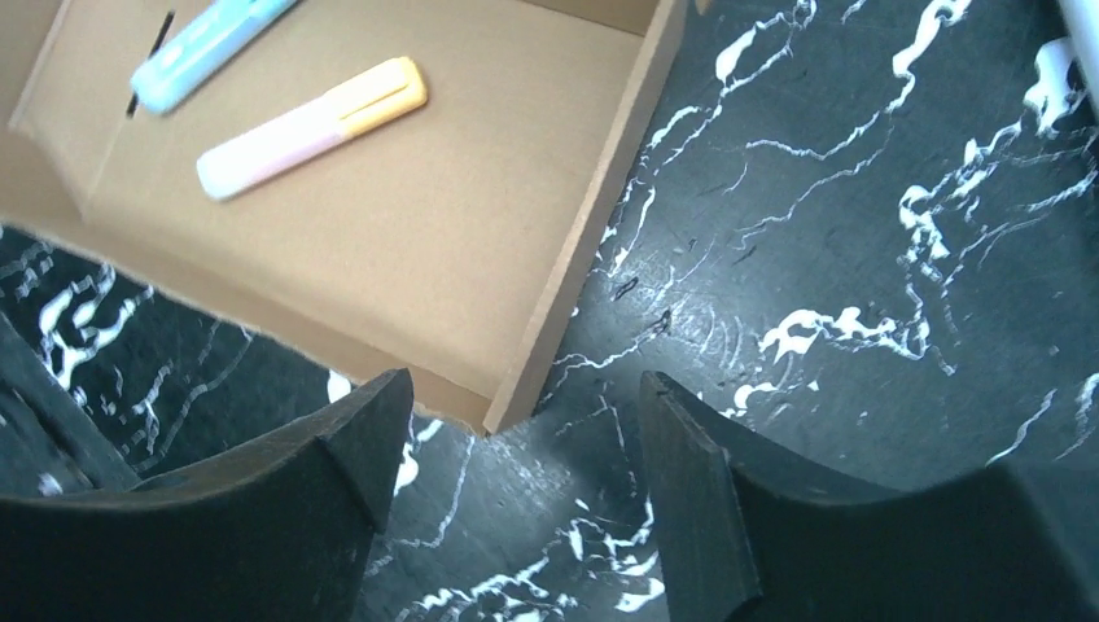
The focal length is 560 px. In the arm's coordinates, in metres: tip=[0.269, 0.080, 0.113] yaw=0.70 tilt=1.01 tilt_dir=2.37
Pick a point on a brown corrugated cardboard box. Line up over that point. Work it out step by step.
Brown corrugated cardboard box: pixel (402, 258)
Spot straight below the gripper: (566, 386)
Offset right in the picture ≈ -0.076 m
Offset up in the picture ≈ 0.060 m
Picture right, in the arm's axes = (cos(yaw), sin(yaw)) = (cos(0.70), sin(0.70)) = (0.765, 0.644)
Picture up, in the arm's axes = (-sin(yaw), cos(yaw)) = (-0.644, 0.765)
Move = offset right * picture right + offset up * picture up = -0.076 * (0.765, 0.644) + 0.060 * (-0.644, 0.765) = (-0.097, -0.003) m
New position = tip + move = (0.269, 0.080) + (-0.097, -0.003) = (0.172, 0.077) m
Distance to move = sqrt((-0.097)^2 + (-0.003)^2) = 0.097 m
Already lined up (within 0.02 m)? 0.097 >= 0.02, so no
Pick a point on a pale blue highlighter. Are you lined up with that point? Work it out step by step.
Pale blue highlighter: pixel (211, 48)
Spot straight below the gripper: (566, 386)
Offset right in the picture ≈ -0.172 m
Offset up in the picture ≈ 0.167 m
Picture right, in the arm's axes = (cos(yaw), sin(yaw)) = (cos(0.70), sin(0.70)) = (0.765, 0.644)
Picture up, in the arm's axes = (-sin(yaw), cos(yaw)) = (-0.644, 0.765)
Move = offset right * picture right + offset up * picture up = -0.172 * (0.765, 0.644) + 0.167 * (-0.644, 0.765) = (-0.239, 0.017) m
New position = tip + move = (0.269, 0.080) + (-0.239, 0.017) = (0.030, 0.097) m
Distance to move = sqrt((-0.239)^2 + 0.017^2) = 0.240 m
Lined up (within 0.02 m)? 0.240 >= 0.02, so no
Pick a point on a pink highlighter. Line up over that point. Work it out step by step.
Pink highlighter: pixel (382, 93)
Spot straight below the gripper: (566, 386)
Offset right in the picture ≈ -0.080 m
Offset up in the picture ≈ 0.134 m
Picture right, in the arm's axes = (cos(yaw), sin(yaw)) = (cos(0.70), sin(0.70)) = (0.765, 0.644)
Picture up, in the arm's axes = (-sin(yaw), cos(yaw)) = (-0.644, 0.765)
Move = offset right * picture right + offset up * picture up = -0.080 * (0.765, 0.644) + 0.134 * (-0.644, 0.765) = (-0.147, 0.051) m
New position = tip + move = (0.269, 0.080) + (-0.147, 0.051) = (0.122, 0.131) m
Distance to move = sqrt((-0.147)^2 + 0.051^2) = 0.156 m
Already lined up (within 0.02 m)? 0.156 >= 0.02, so no
